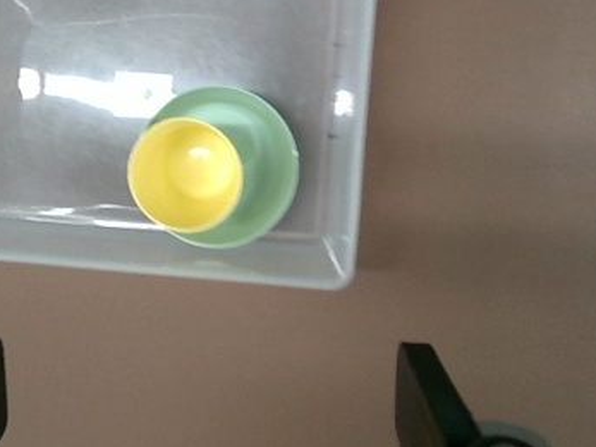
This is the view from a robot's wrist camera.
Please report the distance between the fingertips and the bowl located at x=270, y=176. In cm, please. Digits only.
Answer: 31.8
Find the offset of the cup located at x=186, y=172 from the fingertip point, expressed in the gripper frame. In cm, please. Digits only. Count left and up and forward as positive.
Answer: [2.8, 0.9, 28.5]
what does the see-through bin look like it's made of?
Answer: clear plastic
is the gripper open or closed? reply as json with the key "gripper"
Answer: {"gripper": "open"}
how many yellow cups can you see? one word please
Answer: one
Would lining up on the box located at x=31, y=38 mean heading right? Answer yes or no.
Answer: No
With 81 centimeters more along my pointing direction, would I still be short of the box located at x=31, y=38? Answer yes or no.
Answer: No
